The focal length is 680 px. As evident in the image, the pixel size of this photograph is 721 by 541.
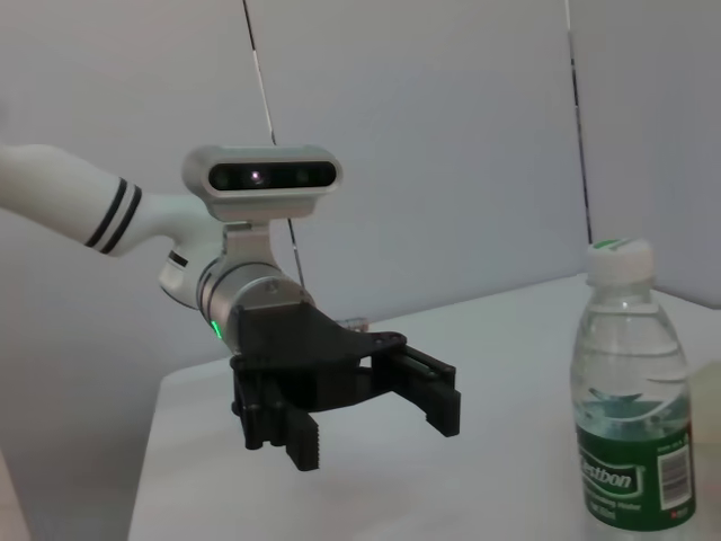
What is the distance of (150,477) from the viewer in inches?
22.94

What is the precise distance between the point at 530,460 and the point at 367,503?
12.3 centimetres

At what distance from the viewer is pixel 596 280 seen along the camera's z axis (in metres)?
0.349

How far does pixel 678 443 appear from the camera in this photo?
0.346 meters

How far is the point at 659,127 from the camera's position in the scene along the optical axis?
757 mm

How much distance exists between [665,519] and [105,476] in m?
0.717

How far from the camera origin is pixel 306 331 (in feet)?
1.215

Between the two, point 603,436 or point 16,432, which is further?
point 16,432

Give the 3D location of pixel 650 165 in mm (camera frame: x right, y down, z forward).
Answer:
(324, -123, 790)

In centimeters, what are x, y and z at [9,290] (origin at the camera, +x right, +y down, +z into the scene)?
(-41.5, 2.1, 79.9)

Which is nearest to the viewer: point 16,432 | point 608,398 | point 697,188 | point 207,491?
point 608,398

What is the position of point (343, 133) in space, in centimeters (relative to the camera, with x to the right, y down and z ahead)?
(-3.1, -17.2, 84.7)

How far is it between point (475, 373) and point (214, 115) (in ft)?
1.403

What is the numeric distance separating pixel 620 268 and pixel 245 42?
0.597m

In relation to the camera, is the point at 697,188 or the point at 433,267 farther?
the point at 433,267

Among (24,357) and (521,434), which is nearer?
(521,434)

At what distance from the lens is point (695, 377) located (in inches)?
18.12

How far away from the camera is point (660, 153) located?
2.515 ft

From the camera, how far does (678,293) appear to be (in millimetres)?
797

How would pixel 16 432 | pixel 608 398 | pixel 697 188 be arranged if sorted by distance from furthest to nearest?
pixel 16 432 → pixel 697 188 → pixel 608 398

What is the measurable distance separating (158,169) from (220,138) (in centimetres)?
8.2

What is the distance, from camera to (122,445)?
0.864 m

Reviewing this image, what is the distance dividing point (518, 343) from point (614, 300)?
0.401m
